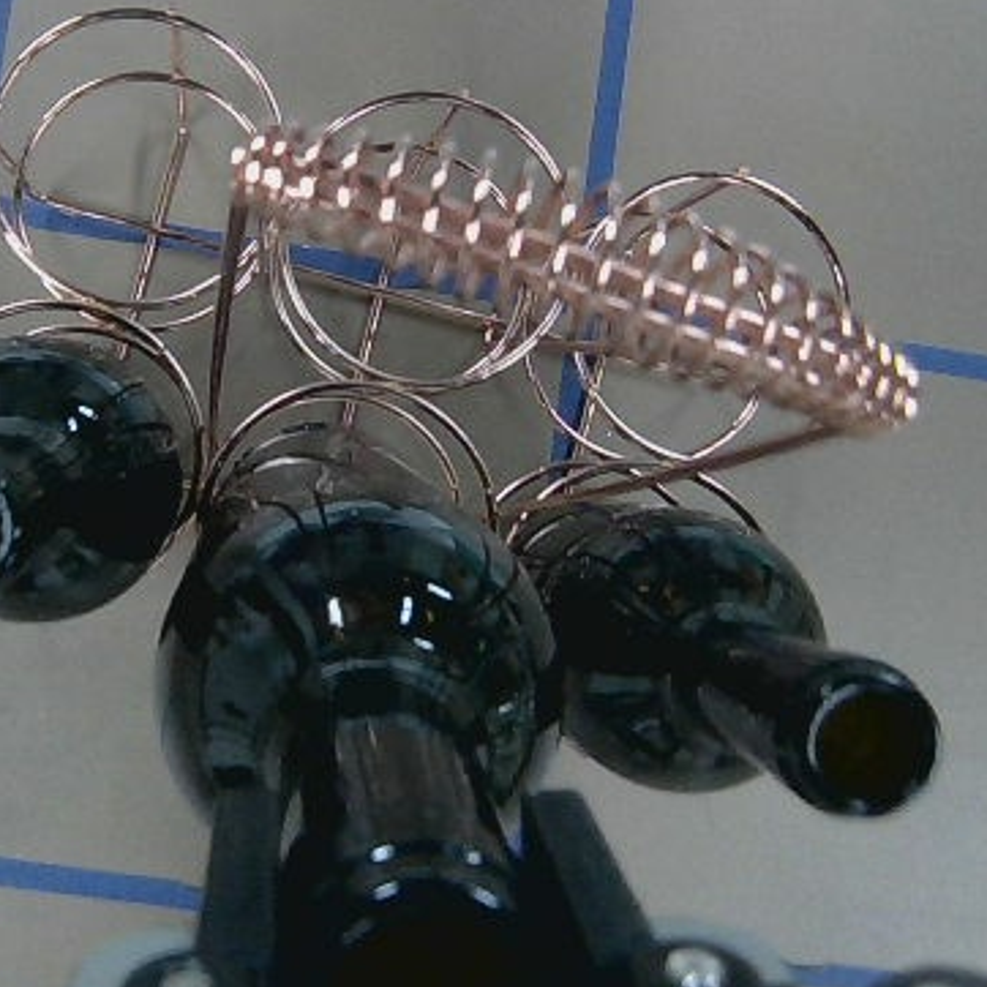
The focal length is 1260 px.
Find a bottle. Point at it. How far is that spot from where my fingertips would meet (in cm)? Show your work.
Where the fingertips would meet: pixel (401, 869), depth ≈ 16.0 cm
Bottle: pixel (710, 682), depth ≈ 26.7 cm
Forward = object depth − fingertip depth = 26.7 − 16.0 = 10.7 cm
Right of the fingertips ≈ 7.3 cm
Down from the fingertips ≈ 0.1 cm
Distance = √(forward² + right² + down²) = √(10.7² + 7.3² + 0.1²) = 13.0 cm
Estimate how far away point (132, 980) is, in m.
0.113
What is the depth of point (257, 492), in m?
0.275
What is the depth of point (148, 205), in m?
0.471
